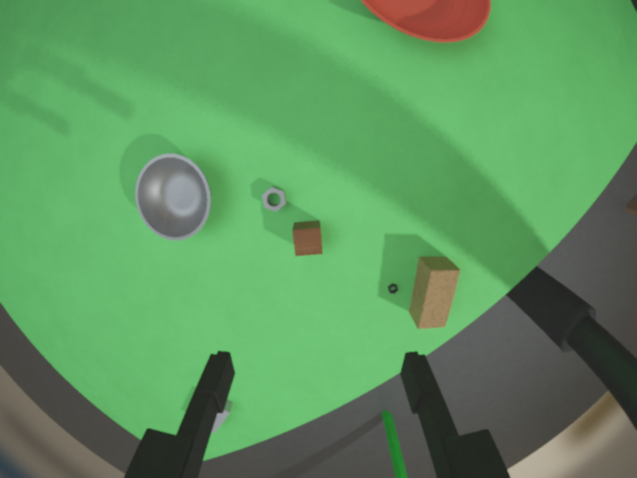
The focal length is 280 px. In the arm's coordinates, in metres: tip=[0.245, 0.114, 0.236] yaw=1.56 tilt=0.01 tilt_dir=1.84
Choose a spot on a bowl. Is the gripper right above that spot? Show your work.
Bowl: pixel (173, 196)
Going straight down, the gripper lands at: (316, 251)
Offset right in the picture ≈ -0.139 m
Offset up in the picture ≈ 0.049 m
Picture right, in the arm's axes = (cos(yaw), sin(yaw)) = (cos(1.56), sin(1.56)) = (0.011, 1.000)
Picture up, in the arm's axes = (-sin(yaw), cos(yaw)) = (-1.000, 0.011)
Move = offset right * picture right + offset up * picture up = -0.139 * (0.011, 1.000) + 0.049 * (-1.000, 0.011) = (-0.051, -0.138) m
Target = tip + move = (0.245, 0.114) + (-0.051, -0.138) = (0.194, -0.024) m
Distance to move = sqrt((-0.051)^2 + (-0.138)^2) = 0.147 m
Lined up (within 0.02 m)? 0.147 >= 0.02, so no
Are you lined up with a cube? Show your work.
Cube: pixel (307, 238)
Going straight down, the gripper lands at: (316, 251)
Offset right in the picture ≈ -0.008 m
Offset up in the picture ≈ 0.013 m
Picture right, in the arm's axes = (cos(yaw), sin(yaw)) = (cos(1.56), sin(1.56)) = (0.011, 1.000)
Picture up, in the arm's axes = (-sin(yaw), cos(yaw)) = (-1.000, 0.011)
Move = offset right * picture right + offset up * picture up = -0.008 * (0.011, 1.000) + 0.013 * (-1.000, 0.011) = (-0.013, -0.008) m
Target = tip + move = (0.245, 0.114) + (-0.013, -0.008) = (0.232, 0.106) m
Distance to move = sqrt((-0.013)^2 + (-0.008)^2) = 0.015 m
Lined up (within 0.02 m)? 0.015 < 0.02, so yes
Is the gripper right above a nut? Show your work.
Nut: pixel (269, 203)
Going straight down, the gripper lands at: (316, 251)
Offset right in the picture ≈ -0.042 m
Offset up in the picture ≈ 0.040 m
Picture right, in the arm's axes = (cos(yaw), sin(yaw)) = (cos(1.56), sin(1.56)) = (0.011, 1.000)
Picture up, in the arm's axes = (-sin(yaw), cos(yaw)) = (-1.000, 0.011)
Move = offset right * picture right + offset up * picture up = -0.042 * (0.011, 1.000) + 0.040 * (-1.000, 0.011) = (-0.040, -0.042) m
Target = tip + move = (0.245, 0.114) + (-0.040, -0.042) = (0.205, 0.072) m
Distance to move = sqrt((-0.040)^2 + (-0.042)^2) = 0.058 m
Lined up (within 0.02 m)? 0.058 >= 0.02, so no
